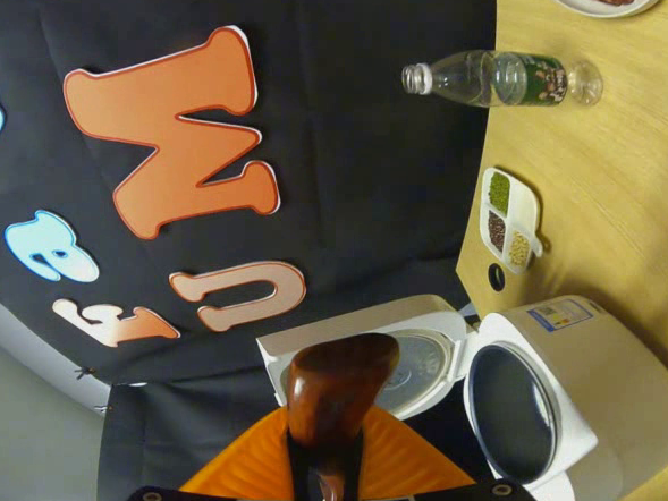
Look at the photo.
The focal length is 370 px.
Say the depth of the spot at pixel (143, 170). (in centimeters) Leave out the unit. 51.9
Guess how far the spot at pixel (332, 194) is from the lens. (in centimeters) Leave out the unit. 64.0
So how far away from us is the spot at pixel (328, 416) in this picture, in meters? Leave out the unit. 0.094
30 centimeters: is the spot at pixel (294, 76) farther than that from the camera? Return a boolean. true
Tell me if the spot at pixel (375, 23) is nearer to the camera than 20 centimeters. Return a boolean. false
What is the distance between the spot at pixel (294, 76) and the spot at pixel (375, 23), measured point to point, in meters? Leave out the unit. 0.150
